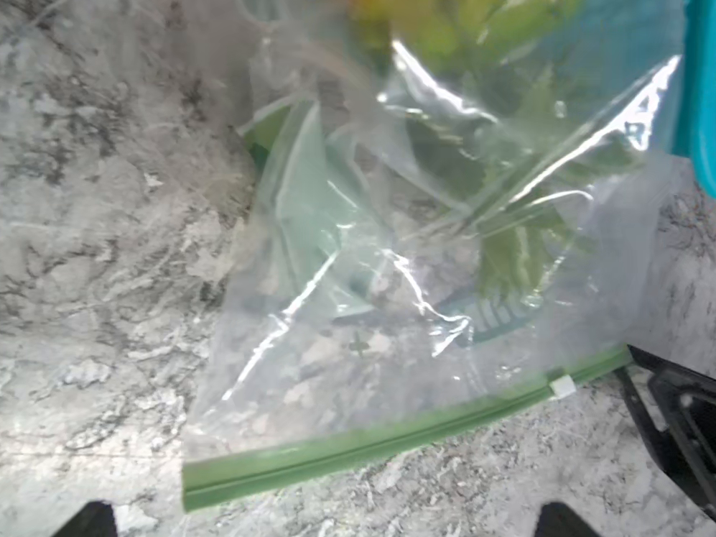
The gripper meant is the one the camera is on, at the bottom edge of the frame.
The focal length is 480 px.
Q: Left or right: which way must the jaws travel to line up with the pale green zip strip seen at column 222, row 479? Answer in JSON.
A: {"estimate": "left"}
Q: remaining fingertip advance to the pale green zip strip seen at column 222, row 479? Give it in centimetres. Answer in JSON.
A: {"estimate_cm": 8.4}
